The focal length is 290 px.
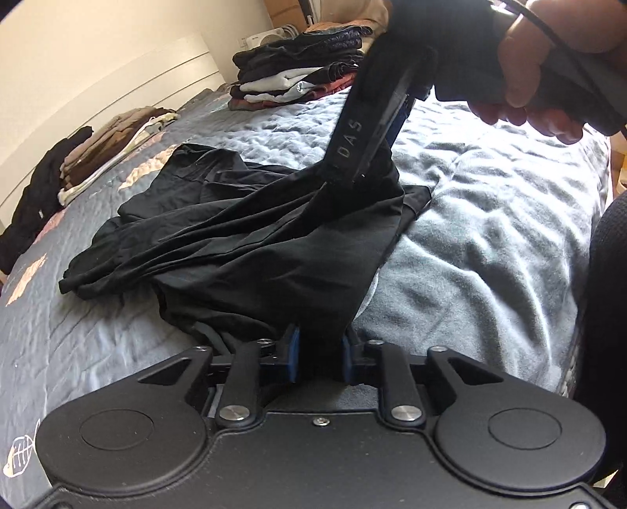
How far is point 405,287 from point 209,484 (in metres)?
0.142

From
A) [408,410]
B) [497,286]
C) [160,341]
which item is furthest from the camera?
[160,341]

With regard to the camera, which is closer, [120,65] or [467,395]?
[467,395]

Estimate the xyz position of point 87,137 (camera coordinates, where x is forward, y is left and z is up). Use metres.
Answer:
(1.028, 1.164, 0.605)

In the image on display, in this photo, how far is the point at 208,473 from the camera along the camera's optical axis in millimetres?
41

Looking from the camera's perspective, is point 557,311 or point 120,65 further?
point 120,65

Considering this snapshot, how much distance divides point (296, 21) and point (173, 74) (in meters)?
0.870

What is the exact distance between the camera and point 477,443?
4.6 centimetres

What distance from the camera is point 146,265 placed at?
0.247m

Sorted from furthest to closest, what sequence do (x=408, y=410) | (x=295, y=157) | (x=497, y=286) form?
(x=295, y=157), (x=497, y=286), (x=408, y=410)

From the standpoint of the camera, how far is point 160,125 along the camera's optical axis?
1.232 meters

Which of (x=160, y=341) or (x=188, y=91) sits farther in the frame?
(x=188, y=91)

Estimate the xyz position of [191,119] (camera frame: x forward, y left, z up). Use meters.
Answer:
(1.180, 0.603, 0.653)

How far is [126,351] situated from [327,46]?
2.267 feet

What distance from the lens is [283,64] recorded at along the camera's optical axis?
22.18 inches

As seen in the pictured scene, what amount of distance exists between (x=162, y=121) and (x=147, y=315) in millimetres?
1443

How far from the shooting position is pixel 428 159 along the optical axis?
24.9cm

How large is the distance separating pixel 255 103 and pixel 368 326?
76.6 cm

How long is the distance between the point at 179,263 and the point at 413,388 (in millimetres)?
219

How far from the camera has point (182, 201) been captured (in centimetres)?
35.7

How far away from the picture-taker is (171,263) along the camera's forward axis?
0.774 ft

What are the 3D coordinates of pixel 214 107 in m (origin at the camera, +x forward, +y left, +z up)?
(1.177, 0.490, 0.700)

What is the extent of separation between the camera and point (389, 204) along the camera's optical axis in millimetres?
193
